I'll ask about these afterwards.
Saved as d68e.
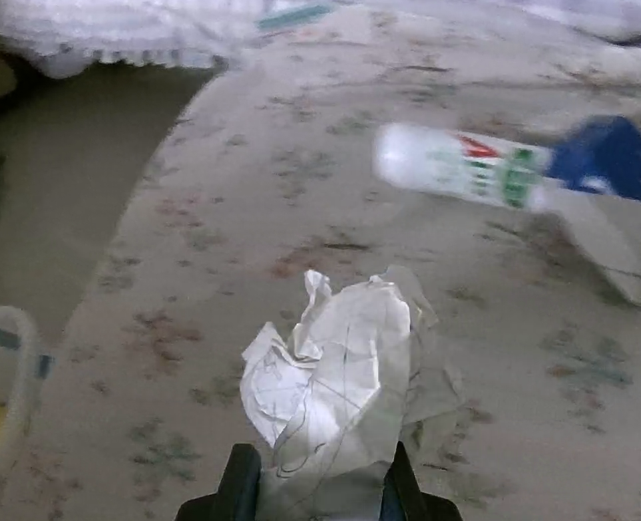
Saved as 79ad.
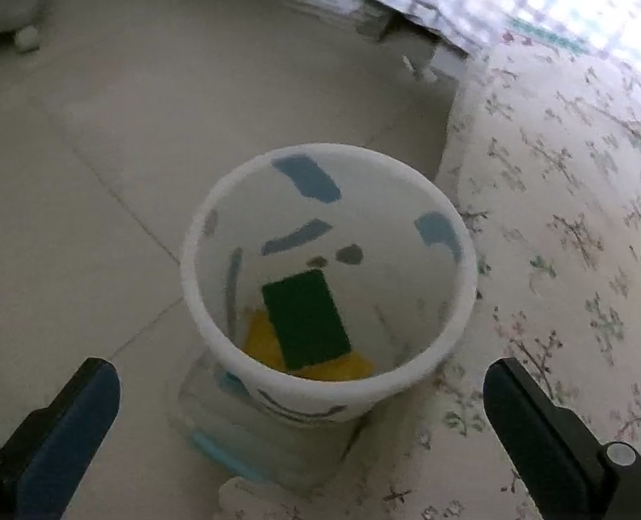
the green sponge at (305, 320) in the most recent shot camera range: 381 mm
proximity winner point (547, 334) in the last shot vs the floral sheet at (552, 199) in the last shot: point (547, 334) in the last shot
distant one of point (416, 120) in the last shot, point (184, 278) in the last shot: point (416, 120) in the last shot
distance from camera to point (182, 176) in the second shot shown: 638 mm
